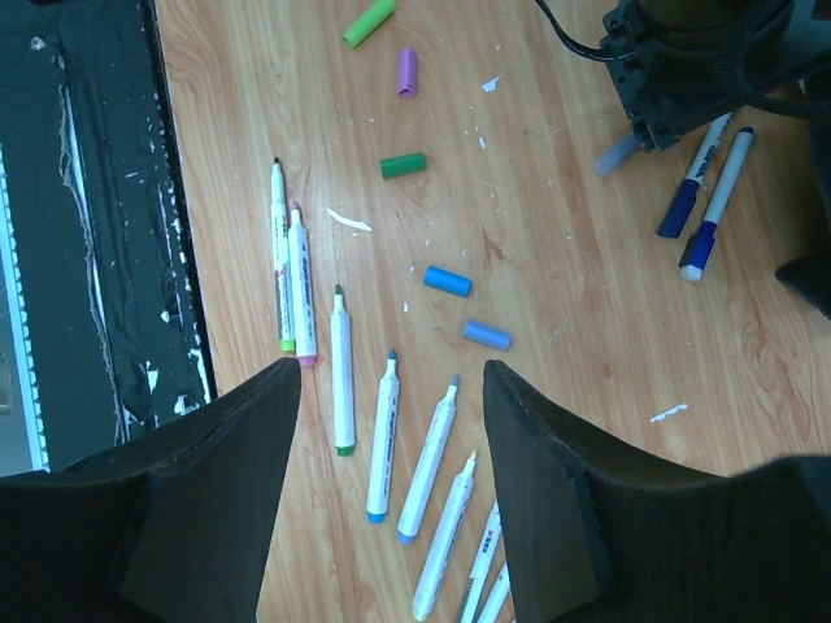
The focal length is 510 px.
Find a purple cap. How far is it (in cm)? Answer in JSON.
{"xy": [408, 64], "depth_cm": 34.5}
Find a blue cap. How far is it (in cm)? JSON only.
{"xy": [436, 278], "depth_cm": 33.4}
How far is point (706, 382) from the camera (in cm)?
33.2
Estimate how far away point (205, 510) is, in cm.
8.3
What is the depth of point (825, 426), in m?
0.327
